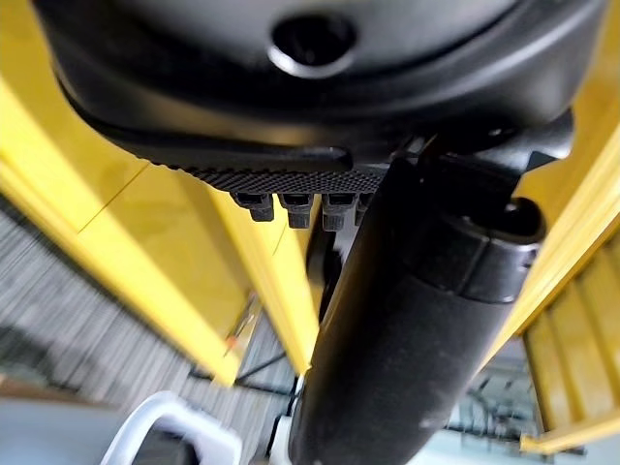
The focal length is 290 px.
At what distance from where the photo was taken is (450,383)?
3.02 inches

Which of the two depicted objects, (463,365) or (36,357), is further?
(36,357)

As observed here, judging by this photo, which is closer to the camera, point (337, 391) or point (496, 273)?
point (496, 273)

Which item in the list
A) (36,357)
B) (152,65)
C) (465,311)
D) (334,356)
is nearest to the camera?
(152,65)

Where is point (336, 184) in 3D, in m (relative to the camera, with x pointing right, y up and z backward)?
(0.004, 0.018, -0.091)

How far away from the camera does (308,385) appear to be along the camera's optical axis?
10.4cm

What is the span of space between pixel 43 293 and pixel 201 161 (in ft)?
3.05

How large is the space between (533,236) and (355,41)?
5.2 centimetres

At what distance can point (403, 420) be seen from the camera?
85 millimetres

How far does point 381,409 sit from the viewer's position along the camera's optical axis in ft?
0.28

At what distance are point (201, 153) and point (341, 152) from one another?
0.03 metres

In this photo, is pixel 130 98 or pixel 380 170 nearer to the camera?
pixel 130 98

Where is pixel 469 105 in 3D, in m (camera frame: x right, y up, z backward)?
(0.026, 0.025, -0.053)

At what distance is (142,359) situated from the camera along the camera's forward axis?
1039mm

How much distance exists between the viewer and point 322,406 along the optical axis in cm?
9.6

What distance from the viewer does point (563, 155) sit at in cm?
6.1

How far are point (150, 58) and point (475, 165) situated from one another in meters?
0.06

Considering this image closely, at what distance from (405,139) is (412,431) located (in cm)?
8.0

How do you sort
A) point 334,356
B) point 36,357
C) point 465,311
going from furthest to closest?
point 36,357
point 334,356
point 465,311

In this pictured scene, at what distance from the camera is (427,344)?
75 millimetres

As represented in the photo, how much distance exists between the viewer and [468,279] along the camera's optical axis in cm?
6.6

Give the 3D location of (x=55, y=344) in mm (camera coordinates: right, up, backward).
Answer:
(-684, -257, -750)
